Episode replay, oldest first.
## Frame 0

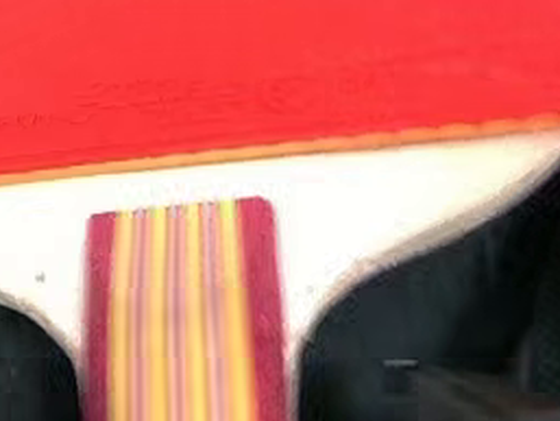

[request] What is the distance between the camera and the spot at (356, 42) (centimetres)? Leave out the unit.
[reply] 14.3
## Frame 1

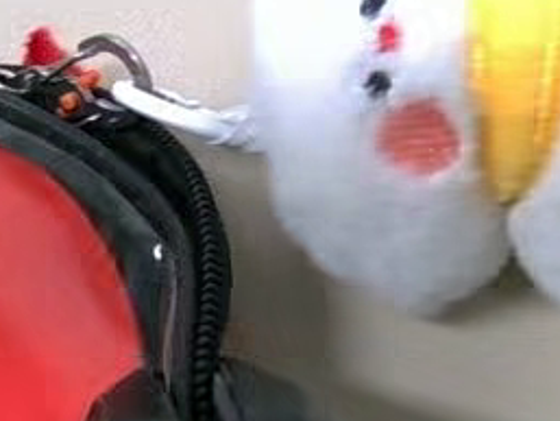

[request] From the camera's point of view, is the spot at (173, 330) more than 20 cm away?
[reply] no
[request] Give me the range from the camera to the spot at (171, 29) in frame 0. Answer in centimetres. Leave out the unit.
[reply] 14.2
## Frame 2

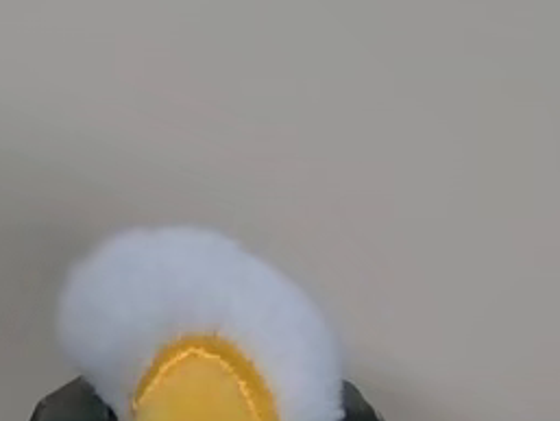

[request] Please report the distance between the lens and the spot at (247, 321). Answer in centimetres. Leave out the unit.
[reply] 7.7
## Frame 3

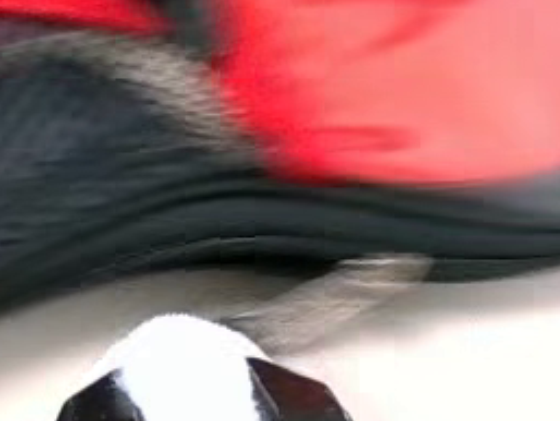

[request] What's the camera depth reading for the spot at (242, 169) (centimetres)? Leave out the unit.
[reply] 15.9
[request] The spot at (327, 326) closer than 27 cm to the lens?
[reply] yes
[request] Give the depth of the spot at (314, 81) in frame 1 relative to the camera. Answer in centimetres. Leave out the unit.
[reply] 10.3
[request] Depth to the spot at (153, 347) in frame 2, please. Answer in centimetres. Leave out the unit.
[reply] 7.5
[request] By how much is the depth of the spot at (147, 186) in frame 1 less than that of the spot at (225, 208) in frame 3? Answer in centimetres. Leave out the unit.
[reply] 4.5
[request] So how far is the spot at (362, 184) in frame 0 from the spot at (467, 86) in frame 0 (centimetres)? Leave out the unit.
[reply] 2.3
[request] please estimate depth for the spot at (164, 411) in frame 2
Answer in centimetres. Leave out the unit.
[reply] 7.1
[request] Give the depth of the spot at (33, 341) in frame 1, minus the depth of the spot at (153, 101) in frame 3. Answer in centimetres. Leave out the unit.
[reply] -5.8
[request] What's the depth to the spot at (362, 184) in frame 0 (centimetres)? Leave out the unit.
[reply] 12.9
